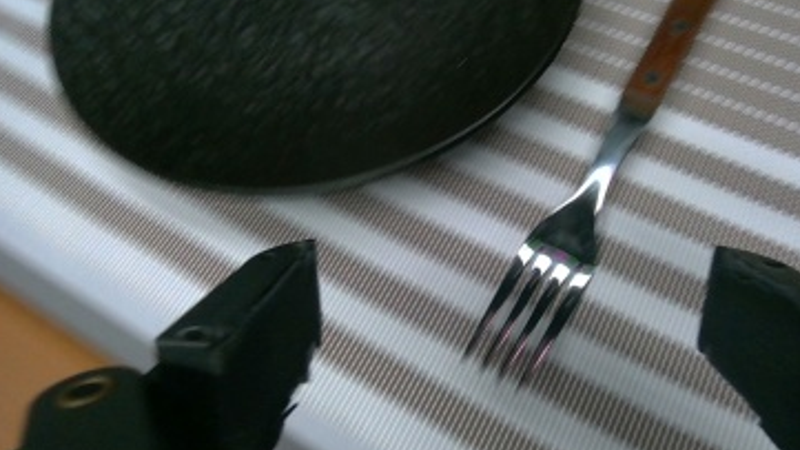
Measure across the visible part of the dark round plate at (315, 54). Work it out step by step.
Physical size ≈ 17.3 cm
Edges: (58, 78), (537, 78)
Size in the image = 537 - 58 = 479 px
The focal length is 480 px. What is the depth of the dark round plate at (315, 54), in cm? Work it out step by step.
Distance = focal length × physical size / size in the image = 480 × 17.3 / 479 = 17.3 cm
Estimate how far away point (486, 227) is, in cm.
16.5
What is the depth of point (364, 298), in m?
0.160
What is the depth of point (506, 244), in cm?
16.2
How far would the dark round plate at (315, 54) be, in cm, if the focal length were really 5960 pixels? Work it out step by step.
Distance = focal length × physical size / size in the image = 5960 × 17.3 / 479 = 215.3 cm
